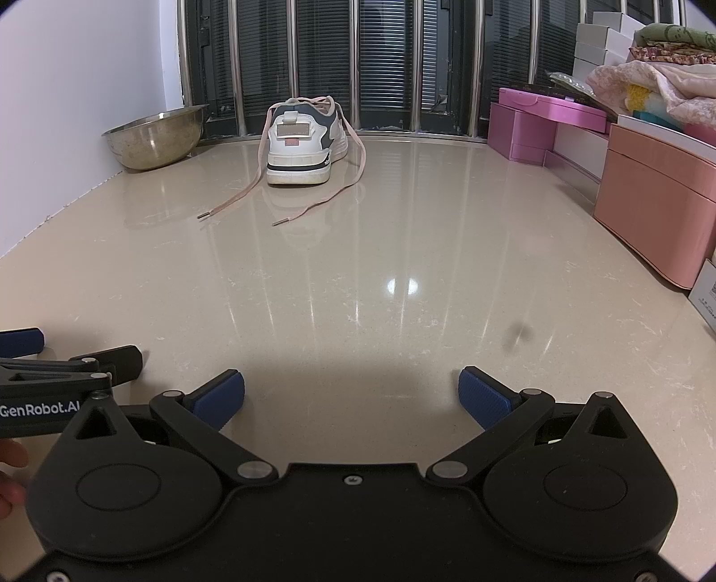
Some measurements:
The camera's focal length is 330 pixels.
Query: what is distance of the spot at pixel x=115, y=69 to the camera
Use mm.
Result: 473mm.
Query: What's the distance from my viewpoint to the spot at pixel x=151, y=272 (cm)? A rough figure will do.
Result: 24cm.
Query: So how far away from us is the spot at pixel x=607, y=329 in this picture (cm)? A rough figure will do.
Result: 18cm.
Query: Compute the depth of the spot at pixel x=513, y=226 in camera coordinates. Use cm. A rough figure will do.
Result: 31cm.
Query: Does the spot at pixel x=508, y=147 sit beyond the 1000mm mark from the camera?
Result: Nope.
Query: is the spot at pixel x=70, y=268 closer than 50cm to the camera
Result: Yep.
